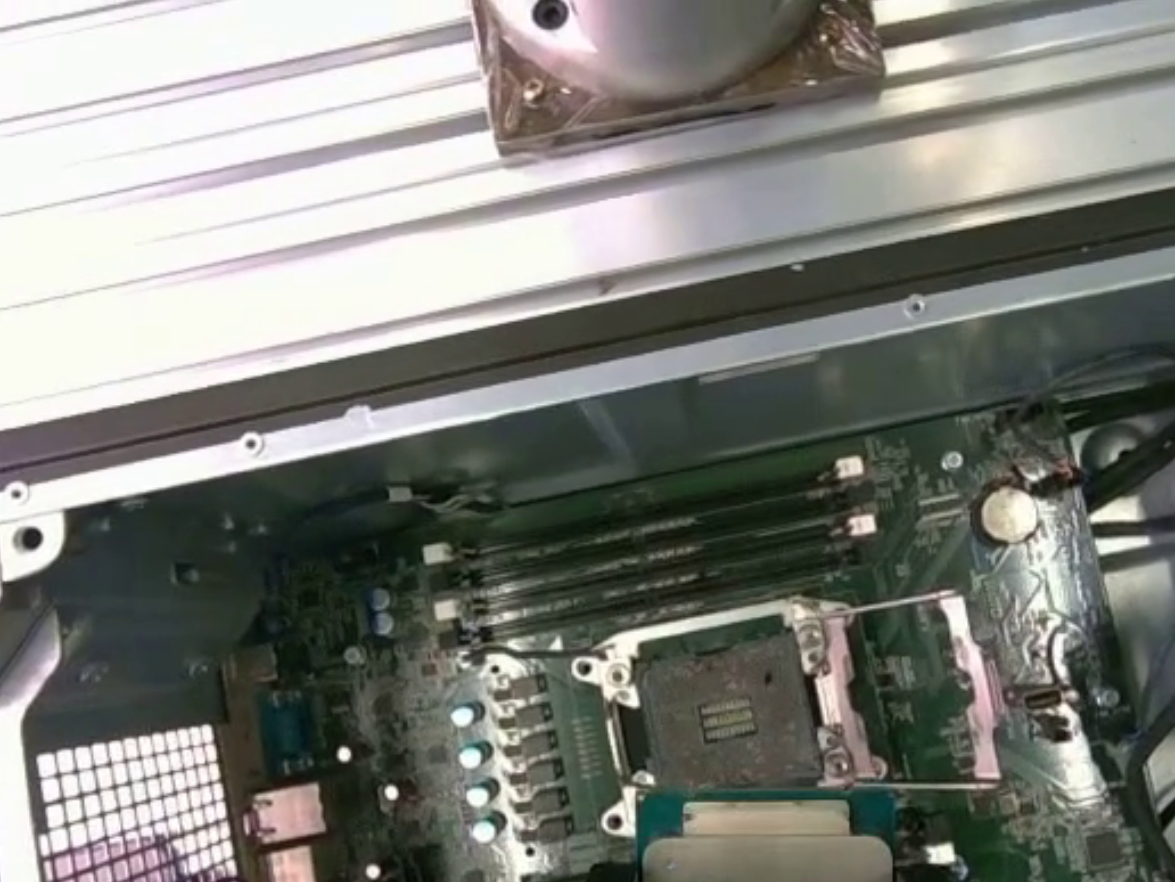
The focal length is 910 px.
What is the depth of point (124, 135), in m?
0.368
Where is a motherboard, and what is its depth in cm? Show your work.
Pixel: (866, 611)
Edges: (262, 847), (1124, 690)
Span in pixels = √((1124 − 262)² + (847 − 690)²) = 876 px
Physical span ≈ 30.1 cm
Depth = focal length × physical span / span in pixels = 910 × 30.1 / 876 = 31.3 cm
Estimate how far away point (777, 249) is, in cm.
36.2
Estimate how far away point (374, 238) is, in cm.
36.6
